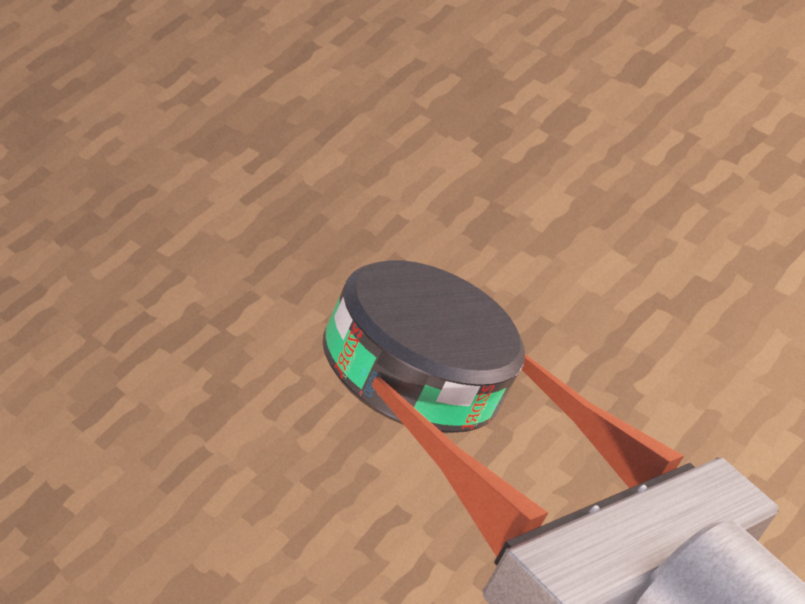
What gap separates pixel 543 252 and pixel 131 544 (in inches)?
30.78

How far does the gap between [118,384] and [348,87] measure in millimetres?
728

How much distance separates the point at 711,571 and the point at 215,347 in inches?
70.23

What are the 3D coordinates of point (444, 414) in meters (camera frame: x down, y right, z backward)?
(0.047, 0.018, -0.615)

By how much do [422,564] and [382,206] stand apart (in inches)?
27.00

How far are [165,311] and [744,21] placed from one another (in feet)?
3.800

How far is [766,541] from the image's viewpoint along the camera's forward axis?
6.401 ft

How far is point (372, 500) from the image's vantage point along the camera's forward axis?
2062mm

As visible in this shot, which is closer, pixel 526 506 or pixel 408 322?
pixel 526 506

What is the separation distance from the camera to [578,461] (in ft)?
6.781

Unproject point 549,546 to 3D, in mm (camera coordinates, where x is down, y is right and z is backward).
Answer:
(90, 54, -541)

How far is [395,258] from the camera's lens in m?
2.359

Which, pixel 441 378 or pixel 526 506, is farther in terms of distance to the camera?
pixel 441 378

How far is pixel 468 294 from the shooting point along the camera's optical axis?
66.1 centimetres

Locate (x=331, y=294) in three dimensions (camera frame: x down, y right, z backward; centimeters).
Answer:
(-1.2, -11.2, -232.3)

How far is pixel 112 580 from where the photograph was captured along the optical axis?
2.024m

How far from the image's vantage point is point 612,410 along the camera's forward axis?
211.8cm

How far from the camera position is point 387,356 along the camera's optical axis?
0.605m

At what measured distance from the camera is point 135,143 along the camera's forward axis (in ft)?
8.561

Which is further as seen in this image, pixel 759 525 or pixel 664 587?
pixel 759 525

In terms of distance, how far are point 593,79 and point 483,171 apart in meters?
0.290
